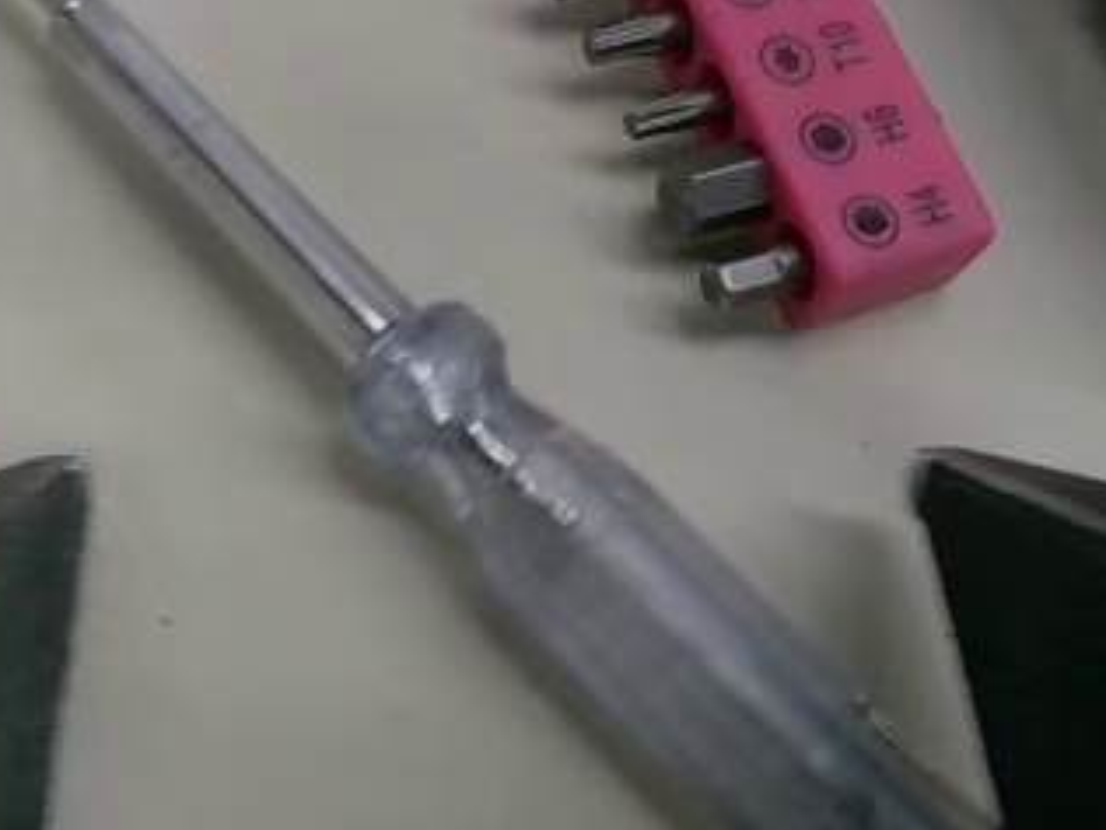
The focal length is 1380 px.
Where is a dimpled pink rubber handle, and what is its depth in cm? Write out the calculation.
Position in the image: (880, 197)
Endpoints: (706, 83), (874, 4)
Span in pixels = √((874 − 706)² + (83 − 4)²) = 186 px
Physical span ≈ 1.5 cm
Depth = focal length × physical span / span in pixels = 1380 × 1.5 / 186 = 11.1 cm
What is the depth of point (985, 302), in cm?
11.3
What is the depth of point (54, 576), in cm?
9.2
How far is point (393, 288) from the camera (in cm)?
10.5
